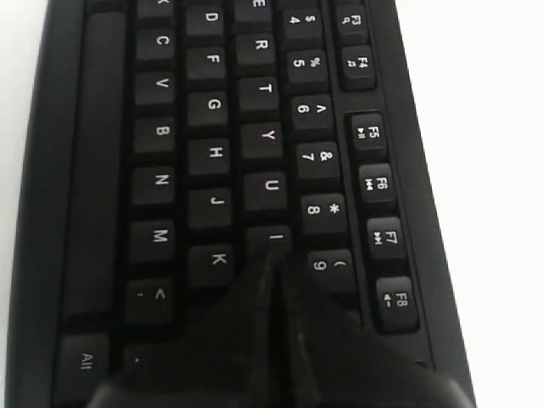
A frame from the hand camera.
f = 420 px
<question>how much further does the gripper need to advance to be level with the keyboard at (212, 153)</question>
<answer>approx. 41 mm</answer>
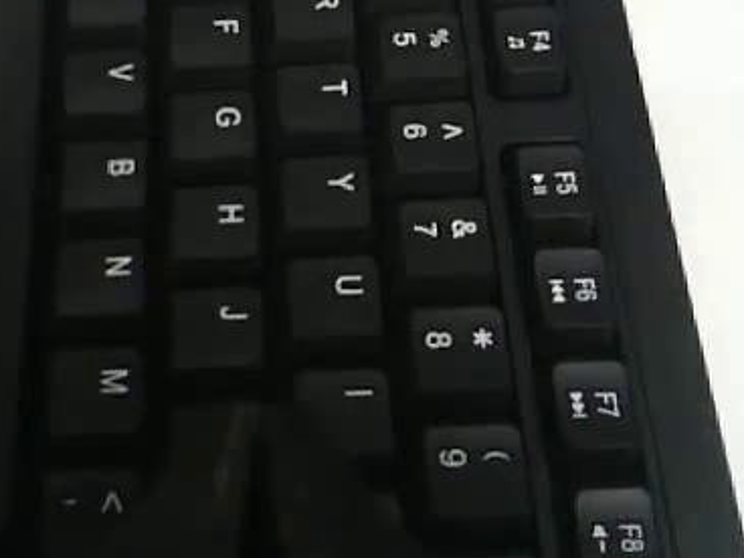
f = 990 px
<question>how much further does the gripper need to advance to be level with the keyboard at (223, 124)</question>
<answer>approx. 70 mm</answer>
